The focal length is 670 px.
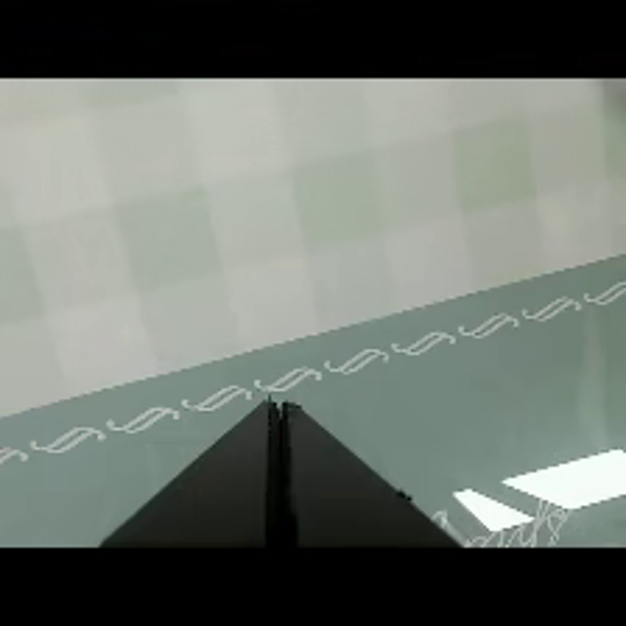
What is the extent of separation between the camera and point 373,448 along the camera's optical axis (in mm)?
337

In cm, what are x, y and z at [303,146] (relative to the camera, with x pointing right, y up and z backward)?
(0.5, 7.9, -29.9)

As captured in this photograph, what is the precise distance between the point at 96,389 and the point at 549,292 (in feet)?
0.74

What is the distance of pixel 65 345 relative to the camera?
29.5cm

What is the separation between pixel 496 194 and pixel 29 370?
0.23 m

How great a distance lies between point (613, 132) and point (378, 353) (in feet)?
0.52

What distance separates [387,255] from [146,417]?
0.14m

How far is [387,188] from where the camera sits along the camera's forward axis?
0.31m

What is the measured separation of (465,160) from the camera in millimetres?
317

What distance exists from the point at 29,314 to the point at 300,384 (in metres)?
0.13

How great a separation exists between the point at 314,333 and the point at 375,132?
97mm

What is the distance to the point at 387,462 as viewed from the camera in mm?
340

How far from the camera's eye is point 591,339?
35.1 centimetres

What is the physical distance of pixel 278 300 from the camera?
311mm

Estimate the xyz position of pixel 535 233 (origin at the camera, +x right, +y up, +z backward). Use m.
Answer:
(0.120, 0.045, -0.332)

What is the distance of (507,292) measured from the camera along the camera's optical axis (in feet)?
1.10

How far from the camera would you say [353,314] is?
32.1 cm

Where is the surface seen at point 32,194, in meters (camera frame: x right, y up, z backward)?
(-0.108, 0.054, -0.280)
